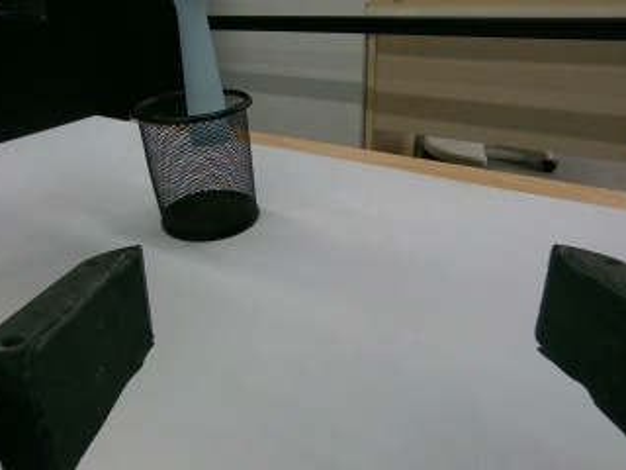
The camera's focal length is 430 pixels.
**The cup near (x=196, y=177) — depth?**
307mm.

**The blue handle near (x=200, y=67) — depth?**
316mm.

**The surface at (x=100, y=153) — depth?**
512mm.

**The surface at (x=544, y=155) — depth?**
1896mm.

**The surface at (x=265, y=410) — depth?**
198mm.

